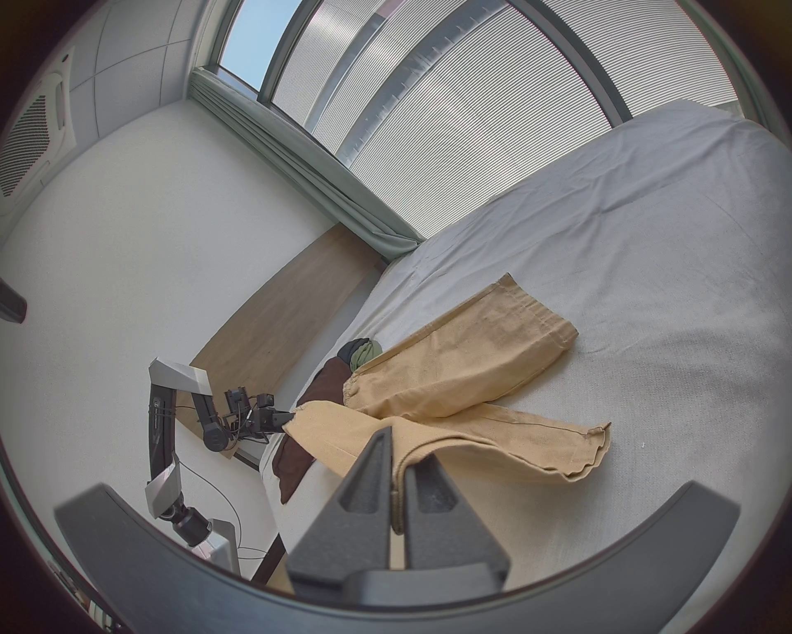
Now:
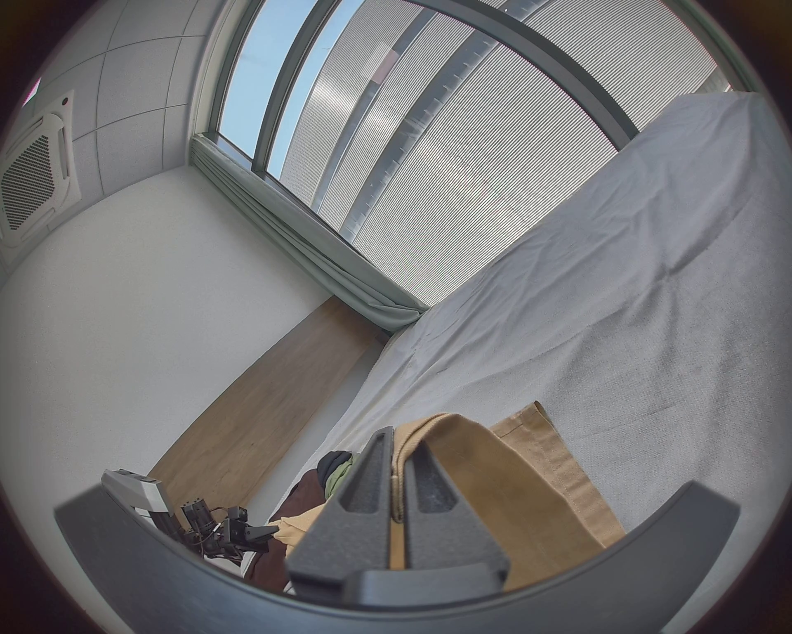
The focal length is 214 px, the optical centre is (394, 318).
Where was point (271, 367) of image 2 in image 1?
[284, 285]
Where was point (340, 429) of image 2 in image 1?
[350, 332]
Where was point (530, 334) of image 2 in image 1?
[508, 245]
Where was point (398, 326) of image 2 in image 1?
[397, 254]
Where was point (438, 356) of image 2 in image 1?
[438, 267]
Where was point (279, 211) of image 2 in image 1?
[288, 141]
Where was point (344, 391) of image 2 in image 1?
[348, 308]
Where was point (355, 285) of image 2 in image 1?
[360, 213]
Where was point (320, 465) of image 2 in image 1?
[341, 352]
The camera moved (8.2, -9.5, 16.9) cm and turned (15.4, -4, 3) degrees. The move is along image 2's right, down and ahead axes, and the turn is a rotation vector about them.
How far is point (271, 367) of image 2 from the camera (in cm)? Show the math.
Same point in image 1: (284, 285)
Lens distortion: too large to triangulate
Depth ≈ 95.6 cm
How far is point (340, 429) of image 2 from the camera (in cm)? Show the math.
Same point in image 1: (350, 332)
Lens distortion: too large to triangulate
Depth ≈ 74.8 cm
